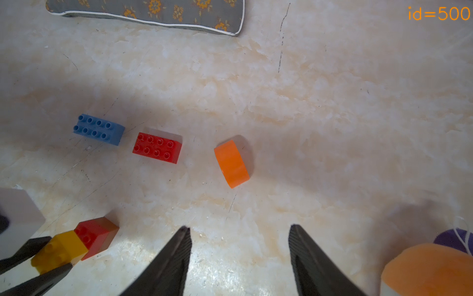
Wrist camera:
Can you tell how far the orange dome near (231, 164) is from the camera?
9.1 inches
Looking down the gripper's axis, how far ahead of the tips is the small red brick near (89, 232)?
3.1 inches
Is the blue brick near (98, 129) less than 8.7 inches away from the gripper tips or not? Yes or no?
No
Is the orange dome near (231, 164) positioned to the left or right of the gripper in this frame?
Left
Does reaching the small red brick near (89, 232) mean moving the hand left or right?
Left
